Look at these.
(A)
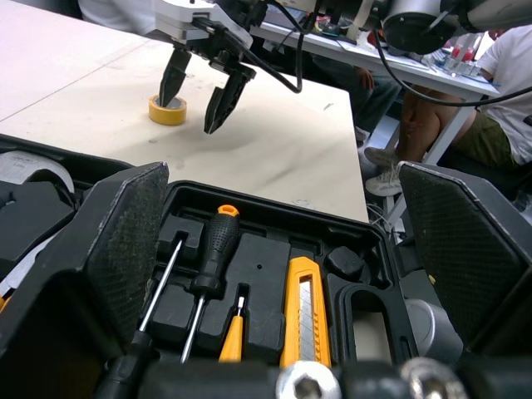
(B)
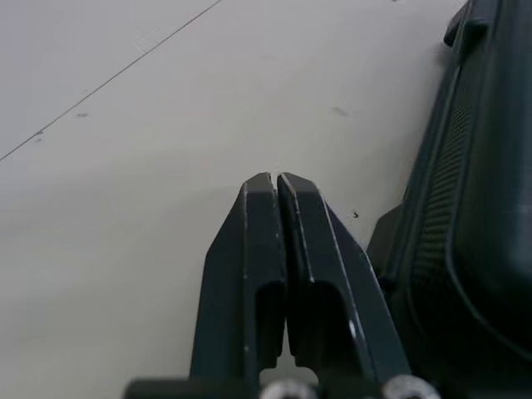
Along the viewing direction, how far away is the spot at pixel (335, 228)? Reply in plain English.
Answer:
I'd say 6.7 centimeters.
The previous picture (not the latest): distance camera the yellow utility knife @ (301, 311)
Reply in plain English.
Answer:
Approximately 21.3 centimeters.
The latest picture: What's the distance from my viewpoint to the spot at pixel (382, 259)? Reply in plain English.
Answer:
Maybe 8.7 centimeters.
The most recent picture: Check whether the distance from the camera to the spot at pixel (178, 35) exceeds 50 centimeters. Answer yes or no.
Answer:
no
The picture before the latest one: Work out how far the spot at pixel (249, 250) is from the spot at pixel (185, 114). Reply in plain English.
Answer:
Roughly 25.7 centimeters.
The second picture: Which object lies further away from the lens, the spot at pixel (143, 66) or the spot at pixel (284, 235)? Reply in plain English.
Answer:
It's the spot at pixel (143, 66).
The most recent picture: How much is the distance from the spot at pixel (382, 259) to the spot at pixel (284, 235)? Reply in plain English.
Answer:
3.3 centimeters or so.
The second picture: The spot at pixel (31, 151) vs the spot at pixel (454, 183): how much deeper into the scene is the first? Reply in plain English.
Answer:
6.4 centimeters more distance.
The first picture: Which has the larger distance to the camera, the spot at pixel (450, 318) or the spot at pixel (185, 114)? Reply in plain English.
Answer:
It would be the spot at pixel (185, 114).
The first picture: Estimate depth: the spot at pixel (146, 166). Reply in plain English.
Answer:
Close to 9.0 centimeters.
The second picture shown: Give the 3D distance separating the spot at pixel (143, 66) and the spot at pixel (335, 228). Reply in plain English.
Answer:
Just about 17.3 centimeters.
